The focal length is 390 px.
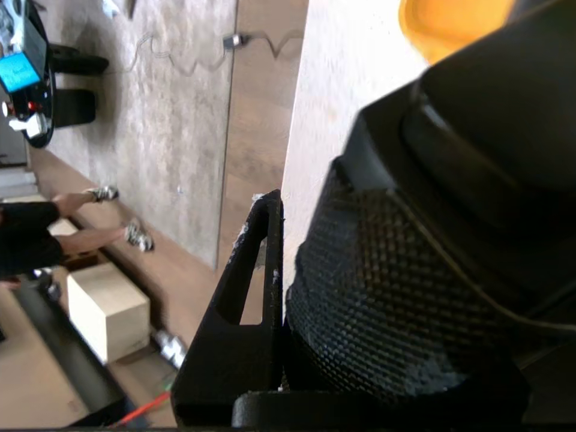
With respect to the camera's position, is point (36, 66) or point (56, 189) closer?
point (36, 66)

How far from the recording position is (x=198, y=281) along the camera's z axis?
224.3 centimetres

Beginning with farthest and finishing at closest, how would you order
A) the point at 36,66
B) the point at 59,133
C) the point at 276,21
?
the point at 59,133, the point at 36,66, the point at 276,21

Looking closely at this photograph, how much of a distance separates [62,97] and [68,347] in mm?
1617

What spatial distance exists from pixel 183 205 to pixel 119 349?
40.21 inches

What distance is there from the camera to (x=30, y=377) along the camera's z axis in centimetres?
230.8

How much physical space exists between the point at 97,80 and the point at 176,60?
36.56 inches

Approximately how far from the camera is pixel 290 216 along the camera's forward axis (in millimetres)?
536

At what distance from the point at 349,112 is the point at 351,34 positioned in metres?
0.082

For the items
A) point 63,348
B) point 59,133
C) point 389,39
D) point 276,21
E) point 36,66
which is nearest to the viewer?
point 389,39

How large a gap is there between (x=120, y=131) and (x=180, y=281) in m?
1.053

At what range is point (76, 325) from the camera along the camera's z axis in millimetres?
2497

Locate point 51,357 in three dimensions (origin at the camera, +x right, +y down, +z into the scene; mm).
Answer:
(-1506, 906, 2451)

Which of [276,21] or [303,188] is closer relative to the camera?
[303,188]

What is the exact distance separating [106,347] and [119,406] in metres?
0.356

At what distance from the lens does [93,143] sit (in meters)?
2.803

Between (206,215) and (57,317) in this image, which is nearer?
(206,215)

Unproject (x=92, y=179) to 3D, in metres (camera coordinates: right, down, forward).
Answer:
(-1.494, -0.277, 2.960)

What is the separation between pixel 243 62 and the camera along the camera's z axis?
1.682 metres

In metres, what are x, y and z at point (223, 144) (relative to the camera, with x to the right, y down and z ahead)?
(-0.310, -0.345, 1.874)

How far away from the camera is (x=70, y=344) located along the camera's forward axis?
8.378 ft

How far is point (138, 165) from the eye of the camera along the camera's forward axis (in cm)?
245.3

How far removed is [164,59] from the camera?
80.64 inches
